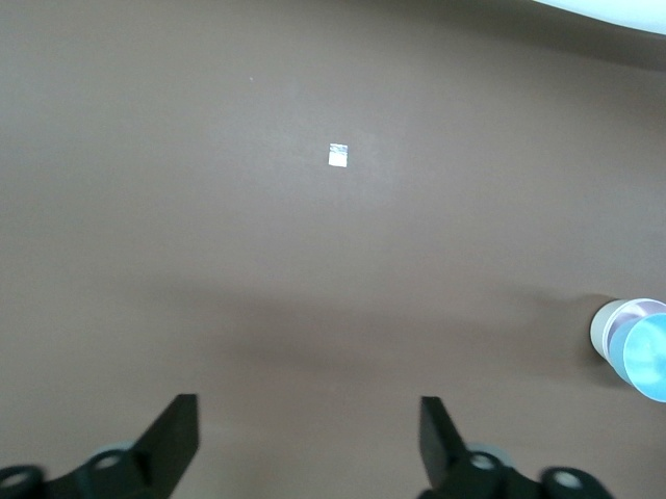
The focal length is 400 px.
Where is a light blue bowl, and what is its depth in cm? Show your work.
Position in the image: (637, 348)
Edge pixels: (637, 318), (637, 389)
Size in the image = 389 − 318 = 71 px
True size ≈ 9.7 cm
Depth = focal length × true size / size in the image = 400 × 9.7 / 71 = 54.6 cm
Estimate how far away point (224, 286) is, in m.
0.590
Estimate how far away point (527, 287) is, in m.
0.618
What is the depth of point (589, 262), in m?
0.620
